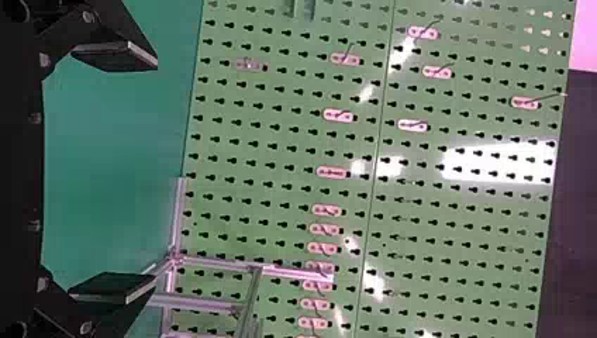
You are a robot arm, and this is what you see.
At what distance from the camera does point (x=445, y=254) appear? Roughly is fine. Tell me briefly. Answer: Around 0.81 metres.
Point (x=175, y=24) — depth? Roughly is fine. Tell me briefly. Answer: Close to 0.64 metres.
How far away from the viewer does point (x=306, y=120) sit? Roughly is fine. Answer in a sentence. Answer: It's about 0.79 metres away.
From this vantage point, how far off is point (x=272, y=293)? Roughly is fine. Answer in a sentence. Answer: The depth is 0.79 metres.
